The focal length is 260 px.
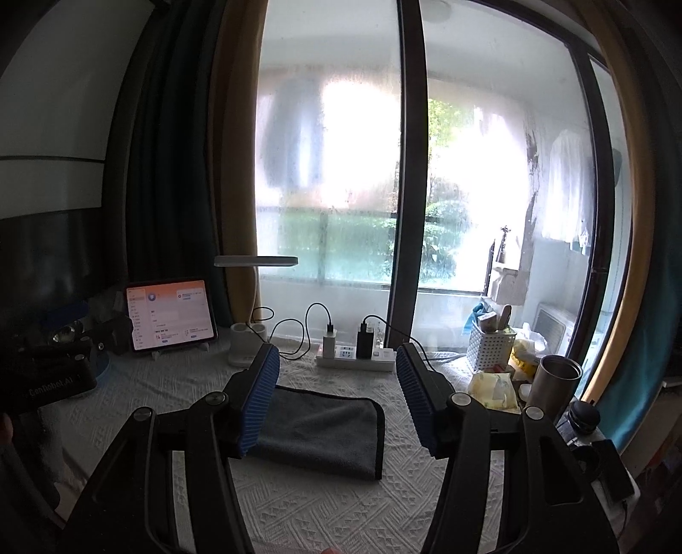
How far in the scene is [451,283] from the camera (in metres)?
0.75

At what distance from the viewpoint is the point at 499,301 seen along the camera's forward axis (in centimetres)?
76.1

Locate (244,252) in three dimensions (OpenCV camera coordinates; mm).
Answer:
(-238, -66, 634)

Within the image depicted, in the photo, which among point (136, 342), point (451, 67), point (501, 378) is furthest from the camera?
point (451, 67)

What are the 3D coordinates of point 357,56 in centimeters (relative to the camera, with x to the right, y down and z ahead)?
(6.3, -70.8, 61.2)

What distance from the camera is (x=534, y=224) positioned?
68.7 centimetres

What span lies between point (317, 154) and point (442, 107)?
409 millimetres

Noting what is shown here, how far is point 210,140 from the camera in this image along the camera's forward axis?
1.746ft

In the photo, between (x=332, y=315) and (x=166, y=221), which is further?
(x=332, y=315)

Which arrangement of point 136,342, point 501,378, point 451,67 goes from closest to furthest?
point 501,378 → point 136,342 → point 451,67

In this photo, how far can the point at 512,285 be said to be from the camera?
0.75m

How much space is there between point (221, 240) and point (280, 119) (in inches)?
16.11

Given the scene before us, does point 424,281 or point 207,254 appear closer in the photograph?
point 207,254

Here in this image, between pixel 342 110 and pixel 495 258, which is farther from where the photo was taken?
pixel 495 258

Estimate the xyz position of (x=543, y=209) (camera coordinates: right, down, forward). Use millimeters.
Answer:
(700, -237, 670)

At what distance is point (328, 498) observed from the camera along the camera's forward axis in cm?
25.9

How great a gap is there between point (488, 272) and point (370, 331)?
449 mm

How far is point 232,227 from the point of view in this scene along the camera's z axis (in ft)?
2.02

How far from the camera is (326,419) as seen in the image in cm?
41.2

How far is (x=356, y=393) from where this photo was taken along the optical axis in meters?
0.51

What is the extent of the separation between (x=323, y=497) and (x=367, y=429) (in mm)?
153

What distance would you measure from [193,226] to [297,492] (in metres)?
0.64

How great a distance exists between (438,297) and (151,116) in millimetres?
1034
